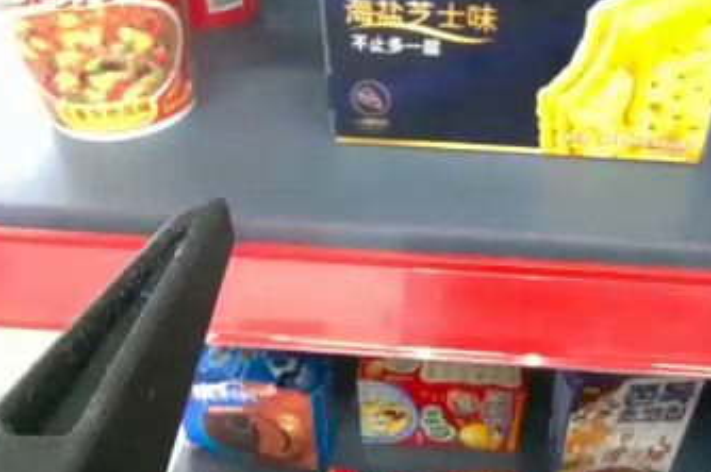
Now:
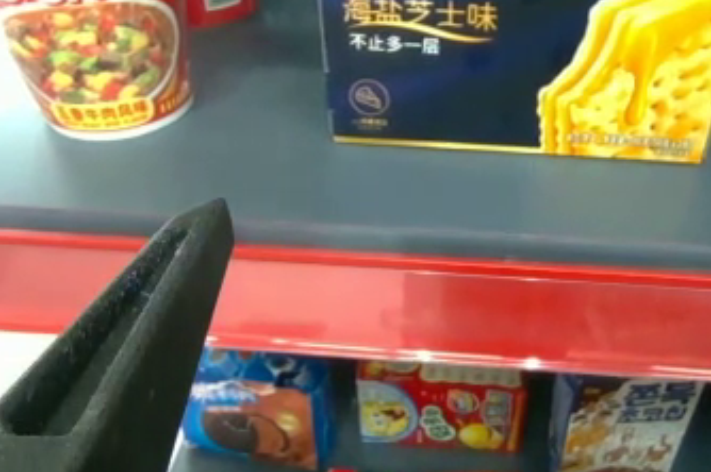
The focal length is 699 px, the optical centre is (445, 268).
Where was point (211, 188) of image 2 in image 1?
[214, 187]
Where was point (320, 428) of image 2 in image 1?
[321, 428]
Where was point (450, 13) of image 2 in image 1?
[450, 15]
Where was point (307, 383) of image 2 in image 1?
[308, 383]
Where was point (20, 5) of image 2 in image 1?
[26, 6]
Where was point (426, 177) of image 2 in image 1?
[427, 176]
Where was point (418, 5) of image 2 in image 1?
[419, 6]
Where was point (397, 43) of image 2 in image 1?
[398, 44]
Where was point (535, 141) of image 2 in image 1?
[534, 141]
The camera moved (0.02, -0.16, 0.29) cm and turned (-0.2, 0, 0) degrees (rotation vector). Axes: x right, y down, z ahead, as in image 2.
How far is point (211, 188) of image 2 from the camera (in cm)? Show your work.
Same point in image 1: (214, 187)
Lens distortion: small
With the camera's turn undone = (214, 187) rotated by (0.2, 0, 0) degrees = (214, 185)
Disparity in x = 214 - 211 = 3 px, too small to triangulate
Estimated depth: about 26.1 cm
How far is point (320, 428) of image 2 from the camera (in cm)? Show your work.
Same point in image 1: (321, 428)
Lens distortion: small
With the camera's turn undone = (321, 428) rotated by (0.2, 0, 0) degrees = (321, 425)
Disparity in y = 425 - 428 = -3 px, too small to triangulate
Estimated depth: about 58.6 cm
